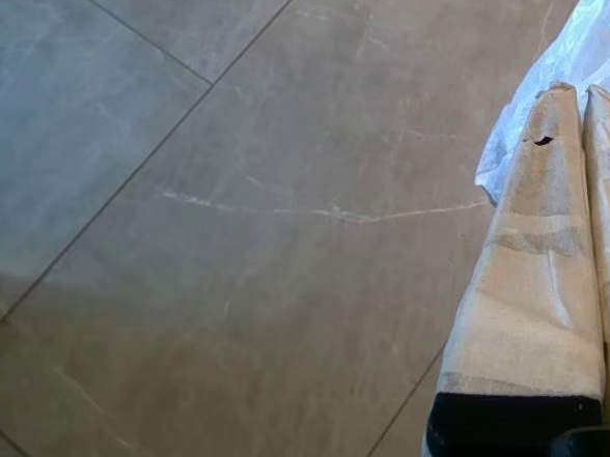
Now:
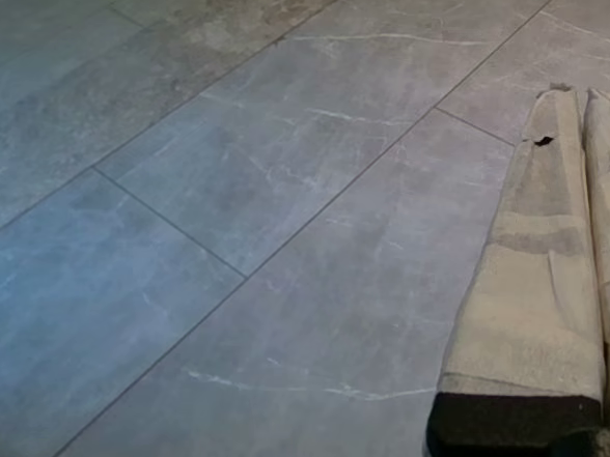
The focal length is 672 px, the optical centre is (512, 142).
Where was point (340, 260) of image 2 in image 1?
[317, 63]
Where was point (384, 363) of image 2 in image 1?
[374, 182]
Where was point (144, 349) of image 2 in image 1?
[111, 167]
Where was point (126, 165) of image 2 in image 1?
out of view
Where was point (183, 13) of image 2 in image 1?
out of view
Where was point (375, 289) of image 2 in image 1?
[358, 98]
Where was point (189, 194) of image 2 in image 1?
out of view
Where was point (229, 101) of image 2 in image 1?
out of view
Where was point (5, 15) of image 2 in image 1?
out of view
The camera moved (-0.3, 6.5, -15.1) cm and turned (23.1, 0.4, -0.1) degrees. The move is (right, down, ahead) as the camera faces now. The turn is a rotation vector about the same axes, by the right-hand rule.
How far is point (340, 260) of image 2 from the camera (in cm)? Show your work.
In image 1: (317, 63)
Lens distortion: small
Without the rotation = (317, 63) rotated by (-23.1, -0.4, 0.1) degrees = (305, 339)
Shift in y = 339 - 260 = 79 px
Pixels from centre = 339 - 142 = 197 px
Depth = (focal length * move down - pixels from centre * move ahead) / shift = (672 * 6.5 - 197 * (-15.1)) / 79 = (4368 - (-2974.7)) / 79 = 7342.7 / 79 = 92.9 cm
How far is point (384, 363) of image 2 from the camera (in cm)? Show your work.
In image 1: (374, 182)
Lens distortion: small
Without the rotation = (374, 182) rotated by (-23.1, -0.4, 0.1) degrees = (352, 477)
Shift in y = 477 - 363 = 114 px
Pixels from centre = 477 - 142 = 335 px
Depth = (focal length * move down - pixels from centre * move ahead) / shift = (672 * 6.5 - 335 * (-15.1)) / 114 = (4368 - (-5058.5)) / 114 = 9426.5 / 114 = 82.7 cm
